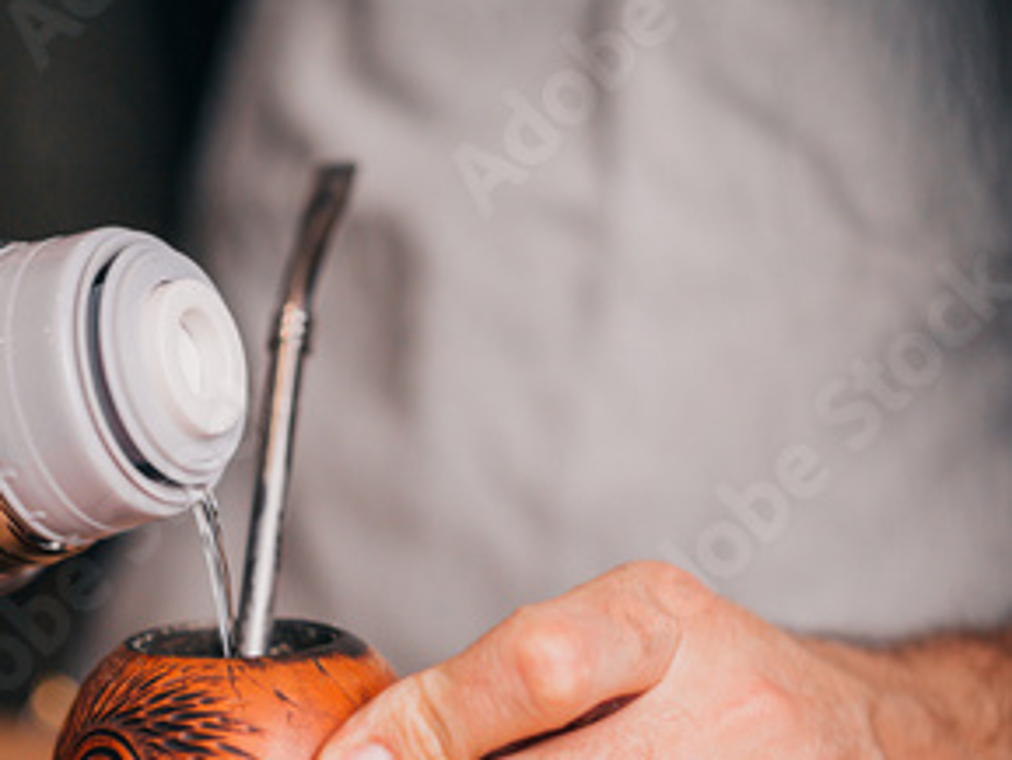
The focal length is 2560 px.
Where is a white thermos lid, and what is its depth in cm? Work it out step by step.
Location: (99, 380)
Endpoints: (64, 236), (134, 523)
Size in pixels = sqrt((134 - 64)**2 + (523 - 236)**2) = 295 px
Real size ~ 5.6 cm
Depth = focal length * real size / size in pixels = 2560 * 5.6 / 295 = 48.6 cm
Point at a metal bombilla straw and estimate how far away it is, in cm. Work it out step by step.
Location: (285, 404)
Endpoints: (243, 656), (323, 166)
Size in pixels = sqrt((323 - 243)**2 + (656 - 166)**2) = 496 px
Real size ~ 10.7 cm
Depth = focal length * real size / size in pixels = 2560 * 10.7 / 496 = 55.2 cm
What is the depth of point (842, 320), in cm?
70.8
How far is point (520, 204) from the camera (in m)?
0.73
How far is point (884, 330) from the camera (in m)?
0.70
